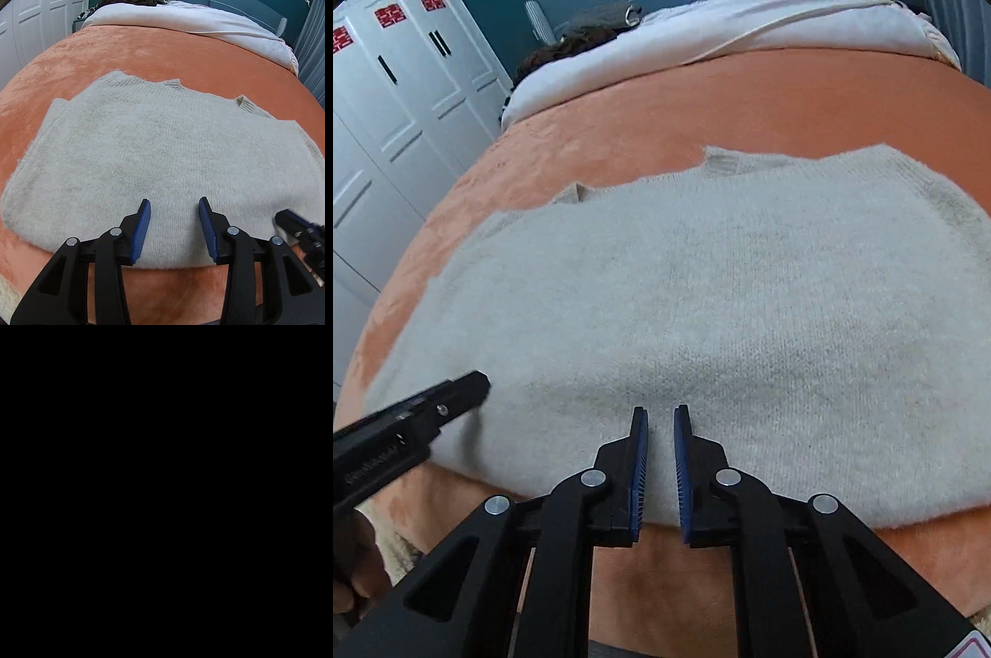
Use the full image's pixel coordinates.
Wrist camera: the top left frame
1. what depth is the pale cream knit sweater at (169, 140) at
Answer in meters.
0.170
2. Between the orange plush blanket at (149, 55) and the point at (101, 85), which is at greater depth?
orange plush blanket at (149, 55)
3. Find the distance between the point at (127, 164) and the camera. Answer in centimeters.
14.6
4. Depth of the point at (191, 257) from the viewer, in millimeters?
113
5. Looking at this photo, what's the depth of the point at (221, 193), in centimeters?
14.3
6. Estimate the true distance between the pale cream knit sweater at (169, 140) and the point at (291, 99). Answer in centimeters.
62.3
